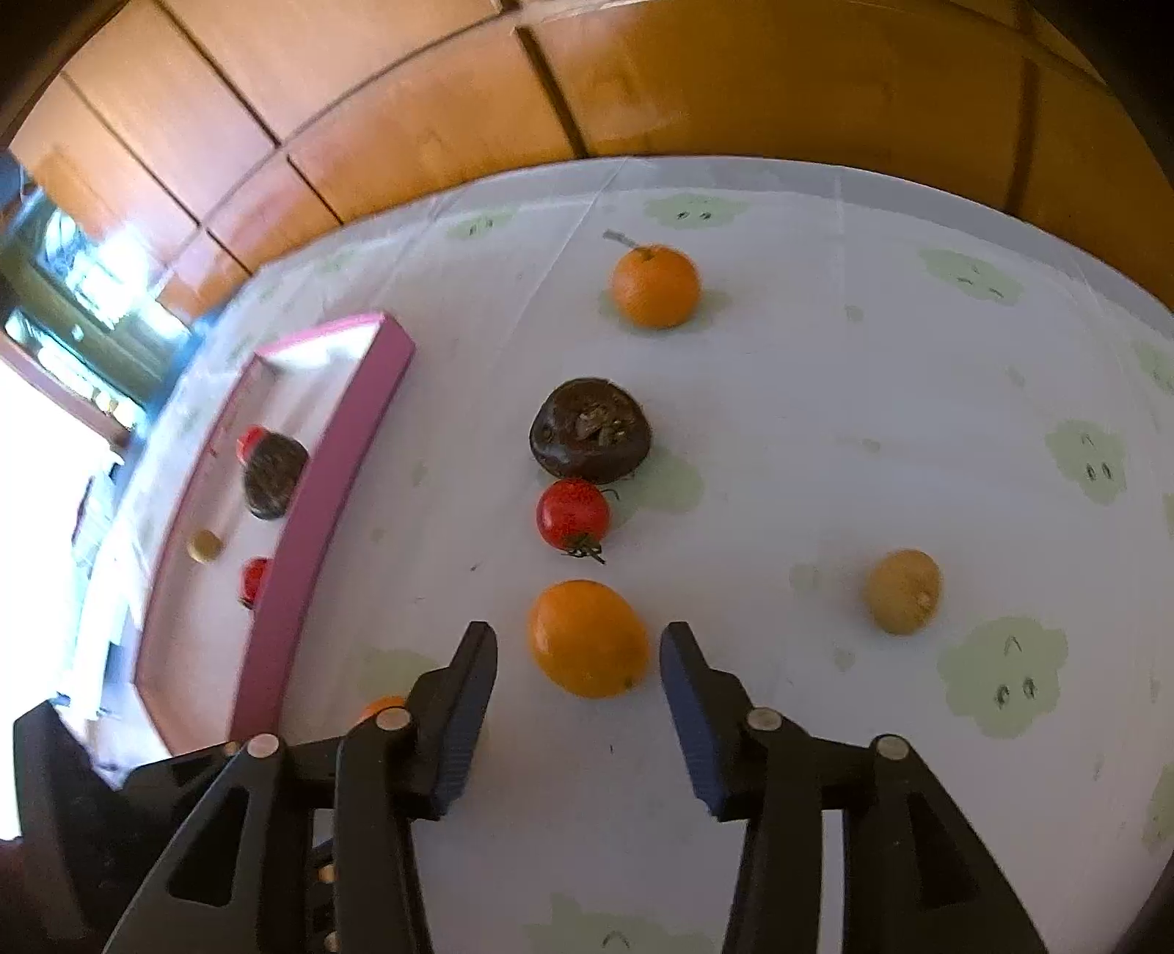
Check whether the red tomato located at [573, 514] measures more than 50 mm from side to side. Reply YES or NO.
NO.

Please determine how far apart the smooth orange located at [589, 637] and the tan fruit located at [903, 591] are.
~97 mm.

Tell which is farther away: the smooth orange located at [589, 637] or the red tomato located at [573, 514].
The red tomato.

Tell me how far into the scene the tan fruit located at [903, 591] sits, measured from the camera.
~108 mm.

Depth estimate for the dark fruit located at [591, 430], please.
~162 mm.

